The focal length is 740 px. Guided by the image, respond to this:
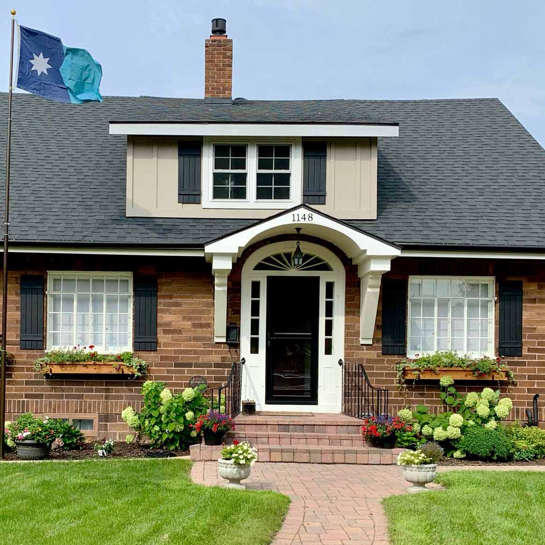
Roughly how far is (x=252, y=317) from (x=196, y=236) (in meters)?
1.61

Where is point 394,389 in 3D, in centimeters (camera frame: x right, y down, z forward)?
(194, 186, 1201)

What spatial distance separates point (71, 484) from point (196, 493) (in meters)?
1.50

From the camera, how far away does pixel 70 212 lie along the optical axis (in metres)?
12.3

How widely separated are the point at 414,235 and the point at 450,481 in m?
4.34

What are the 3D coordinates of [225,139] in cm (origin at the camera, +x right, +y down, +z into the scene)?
(-79, -225, 1252)

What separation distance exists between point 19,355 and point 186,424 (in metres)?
3.08

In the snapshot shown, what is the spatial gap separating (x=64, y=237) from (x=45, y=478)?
4.18 metres

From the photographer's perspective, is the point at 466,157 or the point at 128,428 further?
the point at 466,157

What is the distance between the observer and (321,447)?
34.9 feet

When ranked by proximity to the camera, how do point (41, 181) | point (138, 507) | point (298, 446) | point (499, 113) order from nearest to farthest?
point (138, 507), point (298, 446), point (41, 181), point (499, 113)

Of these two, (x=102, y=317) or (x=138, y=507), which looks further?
(x=102, y=317)

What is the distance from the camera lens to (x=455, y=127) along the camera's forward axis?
50.4 ft

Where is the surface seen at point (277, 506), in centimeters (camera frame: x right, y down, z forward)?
(5, 233, 749)

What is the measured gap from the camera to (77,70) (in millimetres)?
10713

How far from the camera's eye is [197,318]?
470 inches

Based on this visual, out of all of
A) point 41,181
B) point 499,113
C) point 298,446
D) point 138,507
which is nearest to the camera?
point 138,507

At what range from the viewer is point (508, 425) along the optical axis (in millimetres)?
11656

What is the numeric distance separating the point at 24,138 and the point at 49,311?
4.19 meters

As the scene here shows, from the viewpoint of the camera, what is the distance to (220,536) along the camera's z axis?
6.34m

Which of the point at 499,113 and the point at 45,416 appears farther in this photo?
the point at 499,113

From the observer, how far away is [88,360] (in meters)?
11.6

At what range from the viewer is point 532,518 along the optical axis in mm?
7226
